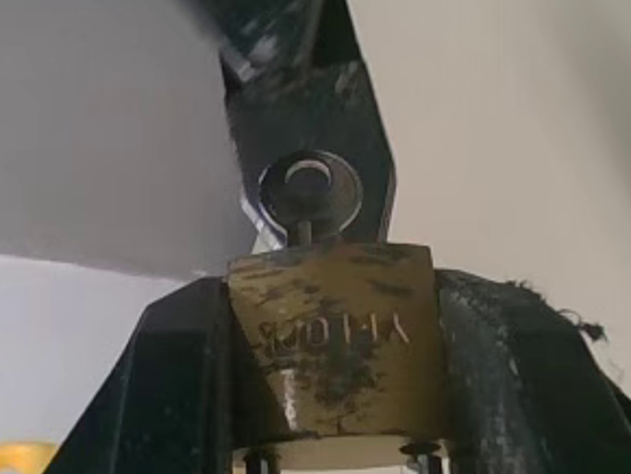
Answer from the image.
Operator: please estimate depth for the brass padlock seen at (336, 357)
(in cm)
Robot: 9 cm or so.
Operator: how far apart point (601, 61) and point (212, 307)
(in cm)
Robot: Close to 23 cm.
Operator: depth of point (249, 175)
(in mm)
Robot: It's 116 mm away.
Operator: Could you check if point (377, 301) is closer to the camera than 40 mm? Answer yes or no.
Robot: no
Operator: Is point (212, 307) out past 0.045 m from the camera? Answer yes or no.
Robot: yes
